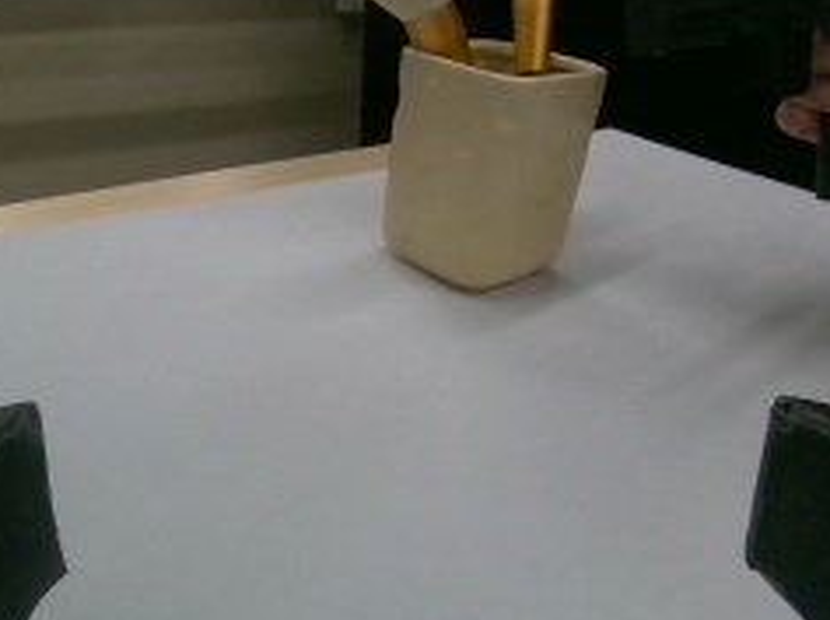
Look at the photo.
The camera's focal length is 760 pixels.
[INFO] object width the cup: 10 cm
[INFO] the cup depth (from camera): 35 cm
